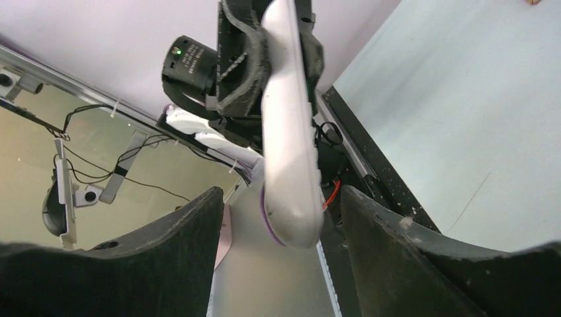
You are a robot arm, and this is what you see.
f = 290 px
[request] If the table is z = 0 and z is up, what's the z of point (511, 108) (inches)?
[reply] 0.0
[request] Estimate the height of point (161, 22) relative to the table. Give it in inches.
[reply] 14.5
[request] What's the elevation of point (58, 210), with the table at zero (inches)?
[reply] 13.8
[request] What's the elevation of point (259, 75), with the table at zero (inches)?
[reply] 9.8
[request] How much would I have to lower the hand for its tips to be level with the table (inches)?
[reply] 8.2
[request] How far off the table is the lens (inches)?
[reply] 10.9
